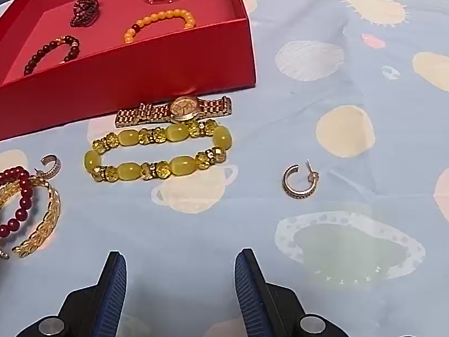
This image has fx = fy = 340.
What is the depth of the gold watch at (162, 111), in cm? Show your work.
Actual span: about 7.6 cm
Endpoints: (115, 119), (230, 102)
Span in the image = sqrt((230 - 115)^2 + (119 - 102)^2) = 116 px
Distance from the camera = focal length * actual span / span in the image = 340 * 7.6 / 116 = 22.3 cm
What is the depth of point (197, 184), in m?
0.179
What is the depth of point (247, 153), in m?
0.183
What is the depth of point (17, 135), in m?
0.243
